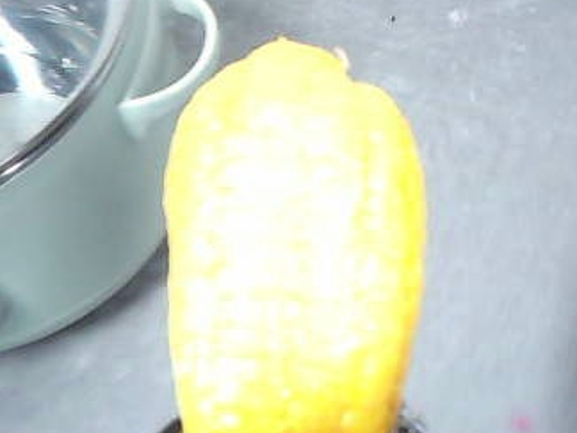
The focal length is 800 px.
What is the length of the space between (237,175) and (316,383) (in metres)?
0.030

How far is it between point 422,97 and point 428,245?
0.335ft

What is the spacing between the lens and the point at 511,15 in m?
0.516

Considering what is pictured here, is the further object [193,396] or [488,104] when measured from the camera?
[488,104]

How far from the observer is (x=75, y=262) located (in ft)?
1.270

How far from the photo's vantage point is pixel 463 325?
41.1 centimetres

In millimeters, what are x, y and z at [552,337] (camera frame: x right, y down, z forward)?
(134, 61, 402)

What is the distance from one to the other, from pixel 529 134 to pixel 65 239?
0.266m

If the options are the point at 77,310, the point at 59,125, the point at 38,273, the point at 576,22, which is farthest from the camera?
the point at 576,22

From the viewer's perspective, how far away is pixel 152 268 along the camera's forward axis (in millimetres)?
450

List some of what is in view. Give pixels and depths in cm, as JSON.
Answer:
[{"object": "yellow corn", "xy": [294, 303], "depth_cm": 10.6}, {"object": "pot", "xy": [16, 243], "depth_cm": 35.6}]

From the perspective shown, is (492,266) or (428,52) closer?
(492,266)

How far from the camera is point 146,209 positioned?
0.414 meters

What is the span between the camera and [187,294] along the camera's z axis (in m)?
0.109

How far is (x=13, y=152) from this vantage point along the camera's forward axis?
330 mm

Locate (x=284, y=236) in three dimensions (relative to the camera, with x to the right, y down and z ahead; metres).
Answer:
(-0.001, 0.003, 0.107)

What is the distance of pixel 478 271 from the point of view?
42.6 cm

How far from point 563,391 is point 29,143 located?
27.1cm
